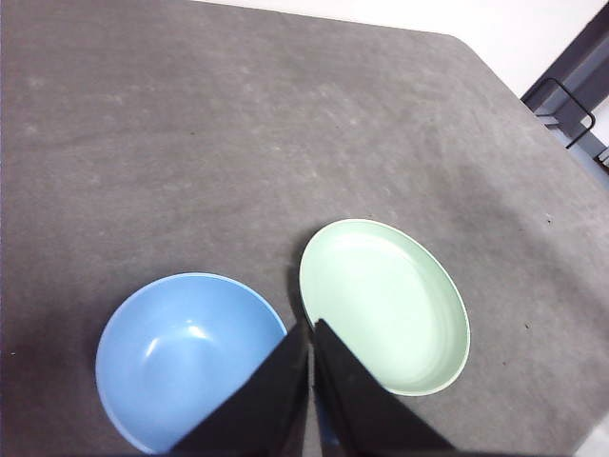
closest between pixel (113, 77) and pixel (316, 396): pixel (316, 396)
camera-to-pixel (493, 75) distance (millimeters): 1044
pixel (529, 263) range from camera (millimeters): 636
